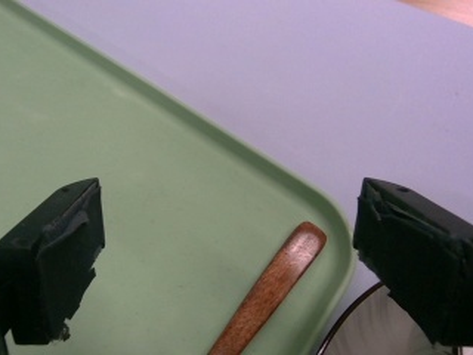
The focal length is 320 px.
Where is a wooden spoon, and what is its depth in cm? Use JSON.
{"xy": [300, 247], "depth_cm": 16.2}
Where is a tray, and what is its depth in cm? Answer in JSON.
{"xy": [22, 116], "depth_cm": 21.4}
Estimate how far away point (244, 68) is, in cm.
24.2
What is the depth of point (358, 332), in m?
0.125
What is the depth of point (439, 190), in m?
0.188
